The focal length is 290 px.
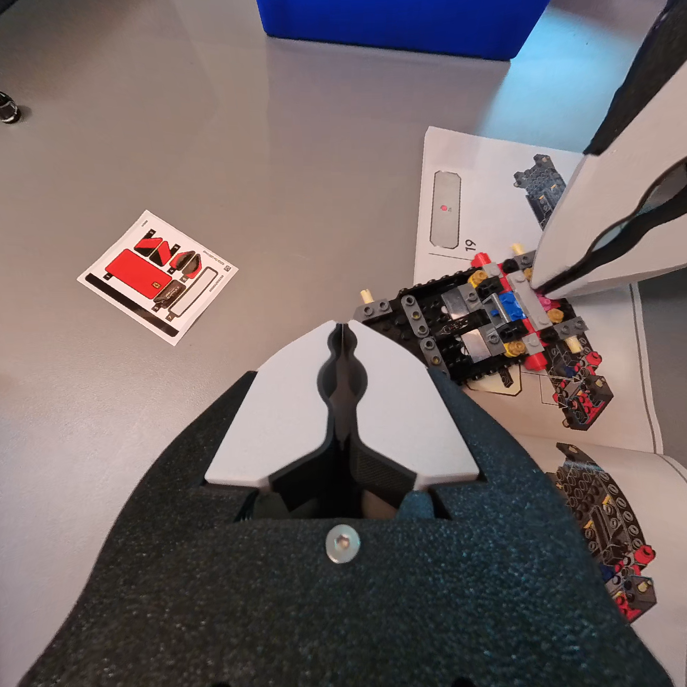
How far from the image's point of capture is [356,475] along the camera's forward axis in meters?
0.076

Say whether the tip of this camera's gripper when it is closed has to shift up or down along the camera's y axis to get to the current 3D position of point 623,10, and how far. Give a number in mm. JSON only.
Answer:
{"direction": "up", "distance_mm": 268}

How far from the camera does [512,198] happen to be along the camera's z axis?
0.182 meters

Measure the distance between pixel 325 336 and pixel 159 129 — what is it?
0.612 ft

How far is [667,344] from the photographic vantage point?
0.522 feet

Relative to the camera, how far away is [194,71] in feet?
0.651

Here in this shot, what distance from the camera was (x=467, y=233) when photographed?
6.81 inches

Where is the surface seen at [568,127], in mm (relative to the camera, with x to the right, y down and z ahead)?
(156, -150, 201)

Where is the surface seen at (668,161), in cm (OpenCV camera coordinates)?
(11.3, -6.4, 10.1)

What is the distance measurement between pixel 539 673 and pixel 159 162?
0.249 meters

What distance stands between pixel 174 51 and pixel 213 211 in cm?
13.8

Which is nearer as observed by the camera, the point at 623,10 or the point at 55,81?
the point at 55,81

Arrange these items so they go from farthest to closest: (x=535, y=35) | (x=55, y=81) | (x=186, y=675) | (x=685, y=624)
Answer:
(x=535, y=35) → (x=55, y=81) → (x=685, y=624) → (x=186, y=675)

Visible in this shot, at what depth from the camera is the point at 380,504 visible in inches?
5.15

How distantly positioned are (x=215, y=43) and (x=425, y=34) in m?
0.149

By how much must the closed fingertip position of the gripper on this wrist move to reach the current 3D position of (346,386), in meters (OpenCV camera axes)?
(0.002, 0.030, 0.001)

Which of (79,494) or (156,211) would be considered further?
(156,211)

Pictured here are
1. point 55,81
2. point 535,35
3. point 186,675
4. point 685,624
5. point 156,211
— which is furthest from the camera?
point 535,35

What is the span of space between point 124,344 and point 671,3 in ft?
0.808

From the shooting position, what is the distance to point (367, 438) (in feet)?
0.239

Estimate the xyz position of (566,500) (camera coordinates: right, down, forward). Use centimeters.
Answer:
(9.1, 6.4, 11.7)

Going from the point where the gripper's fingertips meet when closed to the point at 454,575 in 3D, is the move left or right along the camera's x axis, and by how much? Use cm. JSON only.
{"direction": "right", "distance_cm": 1.8}

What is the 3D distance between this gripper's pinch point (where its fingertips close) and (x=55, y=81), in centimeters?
25.4

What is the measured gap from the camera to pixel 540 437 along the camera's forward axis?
13.9cm

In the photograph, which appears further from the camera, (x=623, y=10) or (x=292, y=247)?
(x=623, y=10)

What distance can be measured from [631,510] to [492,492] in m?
0.109

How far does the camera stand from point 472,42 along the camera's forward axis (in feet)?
0.677
